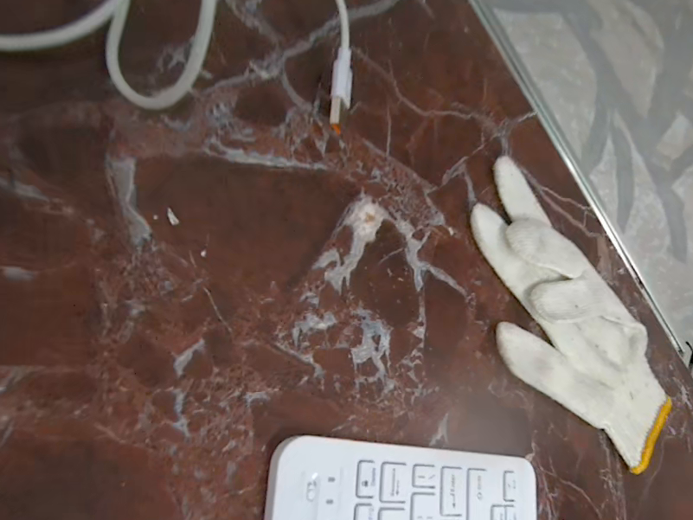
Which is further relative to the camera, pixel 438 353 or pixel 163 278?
pixel 438 353

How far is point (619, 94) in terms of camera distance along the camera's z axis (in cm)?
44.6

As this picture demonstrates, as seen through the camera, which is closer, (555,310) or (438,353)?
(438,353)

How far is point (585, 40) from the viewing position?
1.446ft

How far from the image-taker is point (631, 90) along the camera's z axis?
437mm

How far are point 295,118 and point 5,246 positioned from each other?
12.2cm

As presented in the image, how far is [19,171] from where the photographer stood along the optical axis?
0.222 m

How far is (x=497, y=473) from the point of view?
0.287 meters

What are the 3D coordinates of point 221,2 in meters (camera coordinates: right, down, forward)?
(-0.047, -0.100, 0.282)

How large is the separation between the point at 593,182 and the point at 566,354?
0.217 m

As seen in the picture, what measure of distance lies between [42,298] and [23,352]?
17mm

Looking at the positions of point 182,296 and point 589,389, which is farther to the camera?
point 589,389

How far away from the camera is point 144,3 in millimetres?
263

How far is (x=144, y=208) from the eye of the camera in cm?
23.9

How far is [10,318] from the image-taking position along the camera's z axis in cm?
20.8

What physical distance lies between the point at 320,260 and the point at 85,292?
8.9 centimetres

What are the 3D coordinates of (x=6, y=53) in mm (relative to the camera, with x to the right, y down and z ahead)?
(-104, -60, 232)
